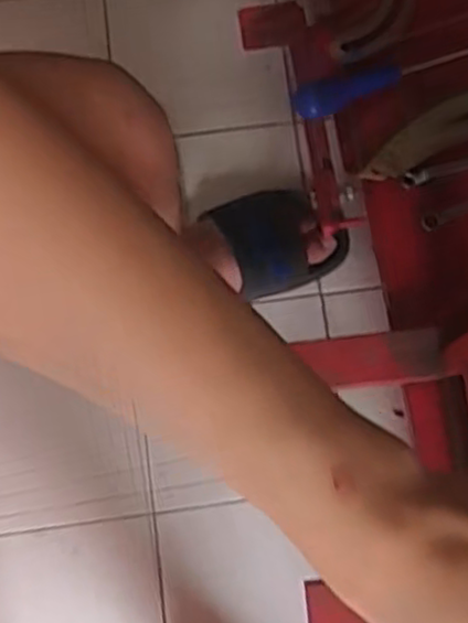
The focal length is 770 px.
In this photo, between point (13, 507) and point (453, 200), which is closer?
point (453, 200)

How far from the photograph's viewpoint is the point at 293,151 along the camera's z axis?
0.829 meters

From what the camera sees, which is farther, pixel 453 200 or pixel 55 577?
pixel 55 577

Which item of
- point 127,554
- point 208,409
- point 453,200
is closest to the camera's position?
point 208,409

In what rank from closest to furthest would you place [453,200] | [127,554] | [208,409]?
[208,409], [453,200], [127,554]

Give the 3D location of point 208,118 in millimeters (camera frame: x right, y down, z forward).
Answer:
(-28, -212, 835)

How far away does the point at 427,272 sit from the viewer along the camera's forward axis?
623mm

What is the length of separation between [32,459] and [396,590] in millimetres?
600

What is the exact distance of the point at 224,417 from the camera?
23.5 cm

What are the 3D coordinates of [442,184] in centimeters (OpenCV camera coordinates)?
(17.4, -10.6, 62.8)

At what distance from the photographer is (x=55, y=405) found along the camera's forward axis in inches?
30.31

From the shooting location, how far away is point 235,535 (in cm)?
76.9

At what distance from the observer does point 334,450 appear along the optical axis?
0.785 feet

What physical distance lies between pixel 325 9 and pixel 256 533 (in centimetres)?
50.0

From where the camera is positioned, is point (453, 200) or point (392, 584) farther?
point (453, 200)

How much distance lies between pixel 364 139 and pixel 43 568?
518 mm

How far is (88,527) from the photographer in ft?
2.570

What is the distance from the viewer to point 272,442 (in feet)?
0.770

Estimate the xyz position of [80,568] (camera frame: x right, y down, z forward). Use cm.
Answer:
(-15.1, 25.3, 78.1)

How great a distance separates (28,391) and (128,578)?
0.209 metres

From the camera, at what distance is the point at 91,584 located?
2.555 feet

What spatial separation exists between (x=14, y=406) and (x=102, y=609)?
216 millimetres

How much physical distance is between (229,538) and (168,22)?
56.2cm
